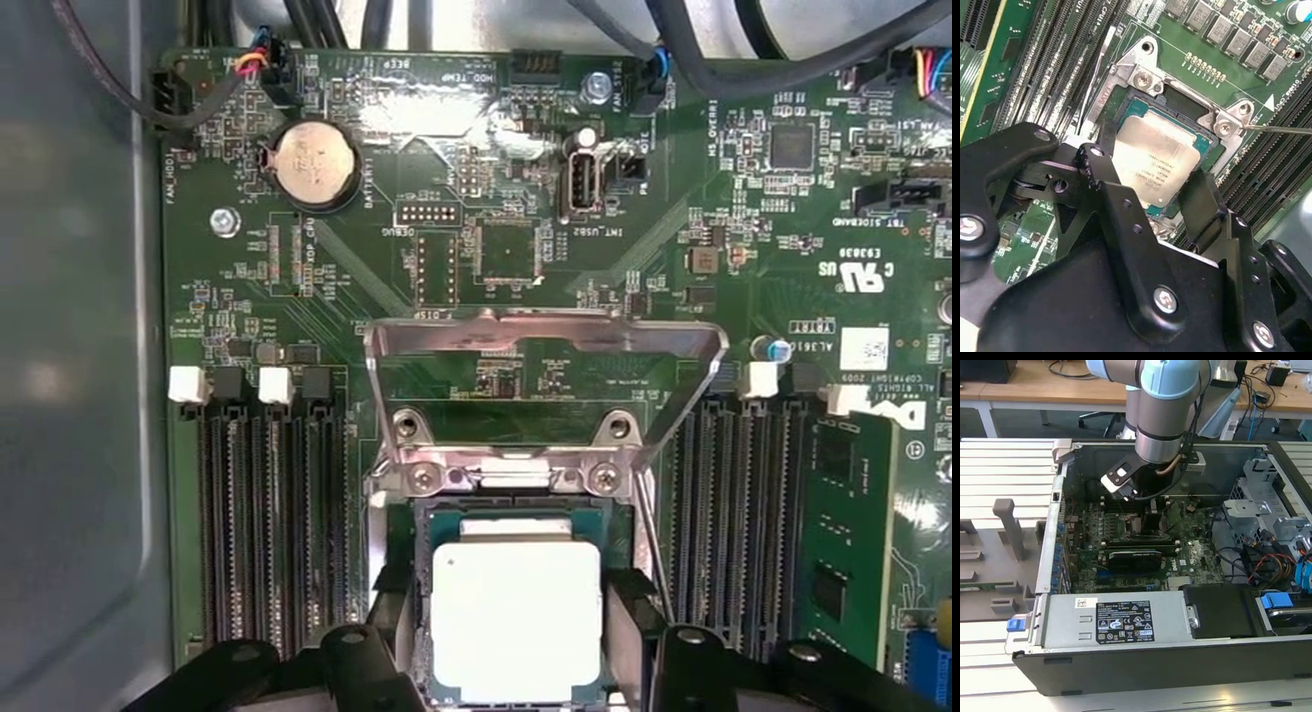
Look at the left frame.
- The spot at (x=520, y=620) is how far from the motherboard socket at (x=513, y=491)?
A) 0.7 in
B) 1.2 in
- B
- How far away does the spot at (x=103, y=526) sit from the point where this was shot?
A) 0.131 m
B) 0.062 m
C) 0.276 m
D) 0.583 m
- A
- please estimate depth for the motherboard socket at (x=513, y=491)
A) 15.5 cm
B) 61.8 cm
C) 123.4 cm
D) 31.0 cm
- A
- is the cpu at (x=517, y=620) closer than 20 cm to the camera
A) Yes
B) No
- A
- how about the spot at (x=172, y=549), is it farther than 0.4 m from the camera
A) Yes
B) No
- B
